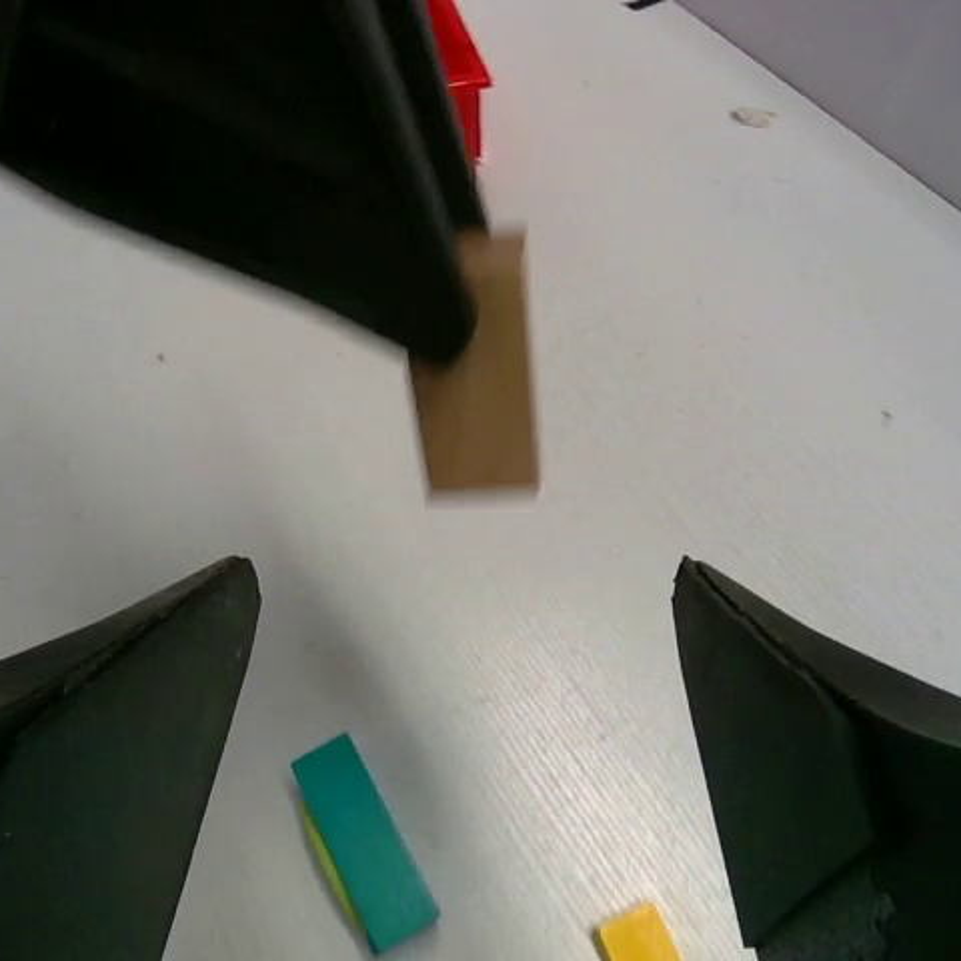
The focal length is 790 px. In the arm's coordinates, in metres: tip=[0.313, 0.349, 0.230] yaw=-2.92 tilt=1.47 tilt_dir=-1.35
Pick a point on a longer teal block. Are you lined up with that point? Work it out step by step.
Longer teal block: pixel (383, 879)
Going straight down, the gripper lands at: (470, 809)
Error right in the image: about -0.031 m
Error up in the image: about -0.031 m
Image right, in the arm's axes = (cos(yaw), sin(yaw)) = (cos(-2.92), sin(-2.92)) = (-0.976, -0.220)
Image up, in the arm's axes = (-sin(yaw), cos(yaw)) = (0.220, -0.976)
Move = error right * image right + error up * image up = -0.031 * (-0.976, -0.220) + (-0.031) * (0.220, -0.976) = (0.023, 0.037) m
New position = tip + move = (0.313, 0.349) + (0.023, 0.037) = (0.336, 0.386) m
Length of the move = sqrt(0.023^2 + 0.037^2) = 0.044 m
Lined up (within 0.02 m)? 0.044 >= 0.02, so no
